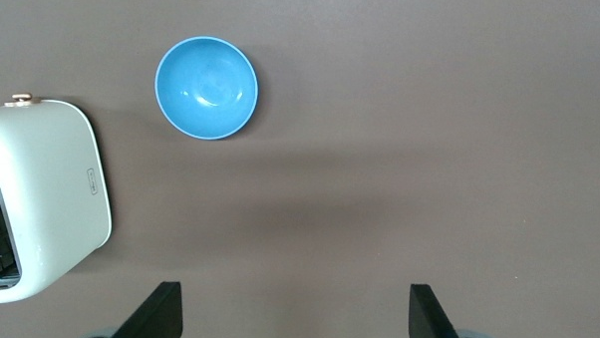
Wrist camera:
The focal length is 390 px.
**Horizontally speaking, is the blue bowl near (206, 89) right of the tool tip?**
no

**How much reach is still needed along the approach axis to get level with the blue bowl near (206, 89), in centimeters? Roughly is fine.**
40 centimeters

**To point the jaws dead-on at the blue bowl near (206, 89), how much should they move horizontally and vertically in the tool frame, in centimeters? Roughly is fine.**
left: 15 centimeters, up: 11 centimeters

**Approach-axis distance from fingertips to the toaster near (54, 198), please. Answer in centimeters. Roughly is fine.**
30 centimeters

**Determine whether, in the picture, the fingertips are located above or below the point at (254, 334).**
above

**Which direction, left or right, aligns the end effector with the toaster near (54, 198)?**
left

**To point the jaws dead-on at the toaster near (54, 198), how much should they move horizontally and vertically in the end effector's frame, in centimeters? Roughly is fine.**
left: 31 centimeters, down: 3 centimeters

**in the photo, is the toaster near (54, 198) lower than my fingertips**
no

